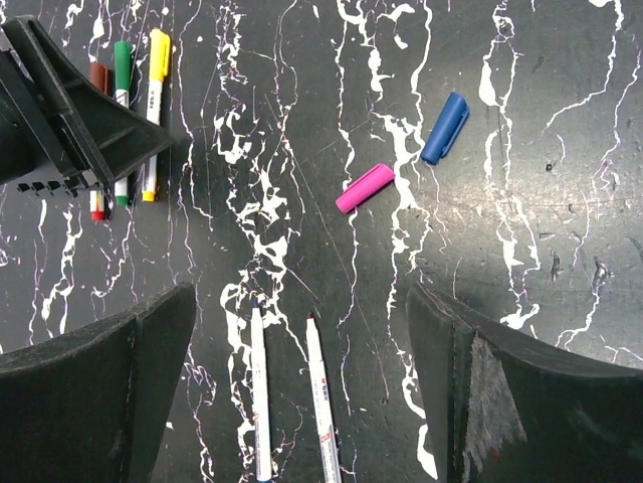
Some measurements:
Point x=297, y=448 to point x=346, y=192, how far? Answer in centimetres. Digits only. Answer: 18.2
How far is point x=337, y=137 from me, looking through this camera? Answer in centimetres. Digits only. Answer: 27.2
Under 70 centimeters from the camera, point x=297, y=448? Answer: Yes.
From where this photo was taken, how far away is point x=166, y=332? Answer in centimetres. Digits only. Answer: 11.8
